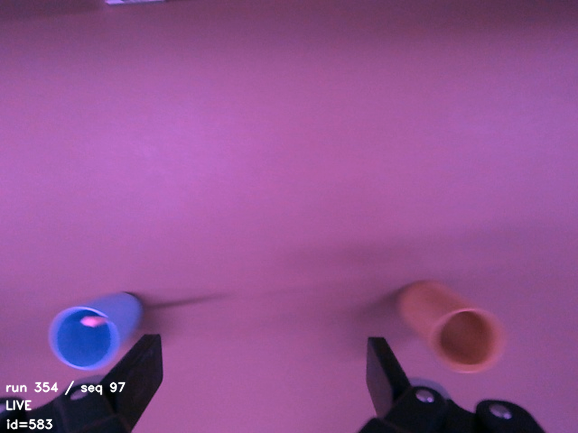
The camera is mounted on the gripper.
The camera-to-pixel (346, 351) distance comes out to 537 mm.
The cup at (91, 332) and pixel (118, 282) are 77 mm apart.
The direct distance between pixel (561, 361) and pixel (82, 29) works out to 873 mm.
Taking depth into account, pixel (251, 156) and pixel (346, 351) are 329 mm apart.
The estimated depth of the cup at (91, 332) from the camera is 478 mm.
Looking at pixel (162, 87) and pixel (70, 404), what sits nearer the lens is pixel (70, 404).
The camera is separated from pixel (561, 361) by 543 mm.
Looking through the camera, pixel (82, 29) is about 490 mm away.
